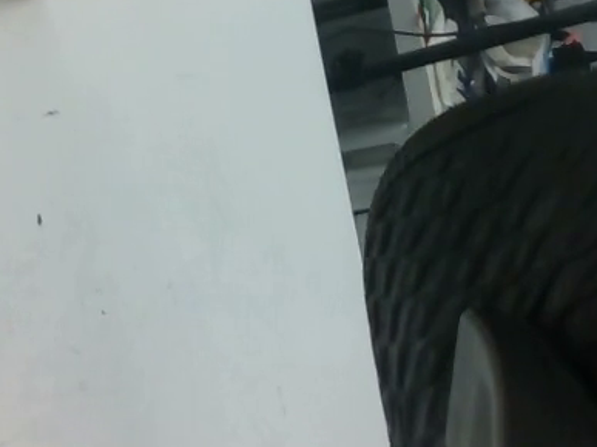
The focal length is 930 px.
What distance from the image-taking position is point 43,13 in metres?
0.377

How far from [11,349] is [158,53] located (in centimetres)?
19.5

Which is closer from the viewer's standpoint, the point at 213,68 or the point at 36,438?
the point at 36,438

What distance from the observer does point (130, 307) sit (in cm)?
40.0

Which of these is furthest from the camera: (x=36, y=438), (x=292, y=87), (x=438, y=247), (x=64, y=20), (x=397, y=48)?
(x=397, y=48)

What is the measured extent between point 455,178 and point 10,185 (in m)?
0.247

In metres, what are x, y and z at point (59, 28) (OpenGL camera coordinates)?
(-0.100, 0.082, -0.385)

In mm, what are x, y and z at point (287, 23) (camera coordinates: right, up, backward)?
(-8, 141, -658)

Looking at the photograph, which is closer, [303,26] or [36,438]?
[36,438]

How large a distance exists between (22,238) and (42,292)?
0.022 metres

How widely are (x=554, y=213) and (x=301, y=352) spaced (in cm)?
47.3

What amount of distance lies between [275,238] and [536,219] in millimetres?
457

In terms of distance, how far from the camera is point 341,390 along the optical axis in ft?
2.079

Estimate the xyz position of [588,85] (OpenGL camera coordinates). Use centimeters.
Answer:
(3.7, 1.8, -12.2)

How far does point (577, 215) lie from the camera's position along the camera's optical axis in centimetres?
11.2

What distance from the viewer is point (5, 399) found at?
1.036ft

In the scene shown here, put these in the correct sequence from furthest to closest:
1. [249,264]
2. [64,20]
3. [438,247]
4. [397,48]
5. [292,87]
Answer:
[397,48] > [292,87] > [249,264] > [64,20] > [438,247]

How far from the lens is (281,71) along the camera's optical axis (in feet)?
2.059

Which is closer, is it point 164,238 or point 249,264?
point 164,238

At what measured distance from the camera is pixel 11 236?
33.3cm

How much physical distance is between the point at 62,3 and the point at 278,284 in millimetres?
231

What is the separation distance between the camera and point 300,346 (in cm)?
57.8

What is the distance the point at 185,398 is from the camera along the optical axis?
432 mm
